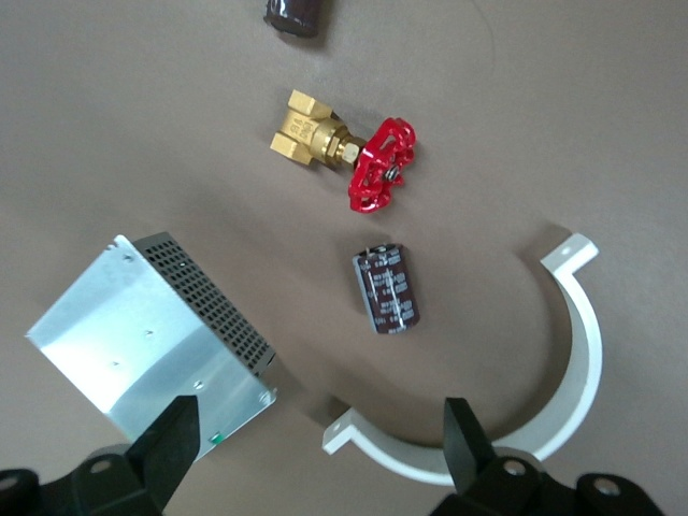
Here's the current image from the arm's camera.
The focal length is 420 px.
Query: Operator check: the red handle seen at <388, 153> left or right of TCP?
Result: Right
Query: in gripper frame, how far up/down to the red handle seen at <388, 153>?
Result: Up 11.2 cm
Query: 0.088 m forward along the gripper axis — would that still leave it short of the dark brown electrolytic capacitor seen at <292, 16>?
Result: No
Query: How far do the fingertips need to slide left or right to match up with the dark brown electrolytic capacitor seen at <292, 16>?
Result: Left 1.7 cm
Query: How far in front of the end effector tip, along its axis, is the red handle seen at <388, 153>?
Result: 4.8 cm
